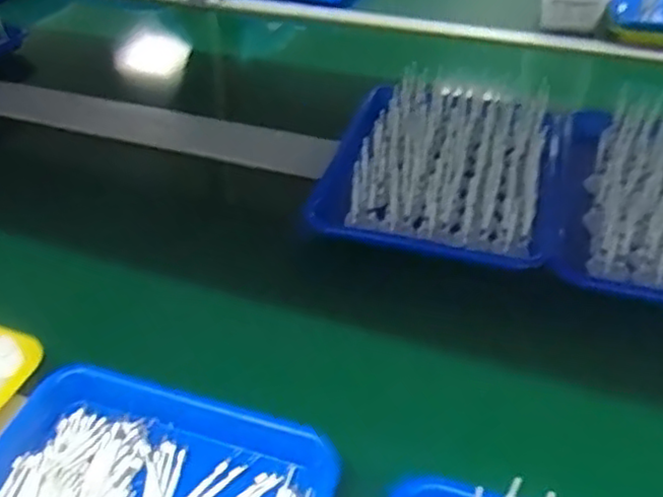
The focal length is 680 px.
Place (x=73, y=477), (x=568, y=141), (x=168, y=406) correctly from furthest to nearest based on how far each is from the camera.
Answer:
(x=568, y=141) > (x=168, y=406) > (x=73, y=477)

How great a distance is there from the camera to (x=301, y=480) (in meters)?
0.50

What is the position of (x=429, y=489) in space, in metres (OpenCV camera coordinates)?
(0.066, 0.165, 0.483)

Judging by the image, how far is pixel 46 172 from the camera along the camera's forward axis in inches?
38.99

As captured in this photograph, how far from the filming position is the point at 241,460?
0.51m

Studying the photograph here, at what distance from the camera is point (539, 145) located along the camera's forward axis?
0.79 meters

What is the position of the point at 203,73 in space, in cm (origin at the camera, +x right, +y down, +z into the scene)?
(-27.0, -37.0, 140.2)

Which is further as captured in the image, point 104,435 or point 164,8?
point 164,8

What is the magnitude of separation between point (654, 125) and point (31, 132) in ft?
2.58

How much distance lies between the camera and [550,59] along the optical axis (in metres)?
1.25

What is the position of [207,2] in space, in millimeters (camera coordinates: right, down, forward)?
(-230, -457, 1227)

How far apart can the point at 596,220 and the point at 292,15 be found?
2.468ft

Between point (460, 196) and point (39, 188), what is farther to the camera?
point (39, 188)

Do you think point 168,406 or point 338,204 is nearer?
point 168,406

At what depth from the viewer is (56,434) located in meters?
0.51

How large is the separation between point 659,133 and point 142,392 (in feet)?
2.02

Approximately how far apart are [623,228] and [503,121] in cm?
19.6

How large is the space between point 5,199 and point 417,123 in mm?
663

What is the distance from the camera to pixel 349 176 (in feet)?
2.41

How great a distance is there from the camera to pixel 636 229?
684 mm

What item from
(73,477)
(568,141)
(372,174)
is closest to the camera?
(73,477)

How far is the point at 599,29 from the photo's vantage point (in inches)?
45.11

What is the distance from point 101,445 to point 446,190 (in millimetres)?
423
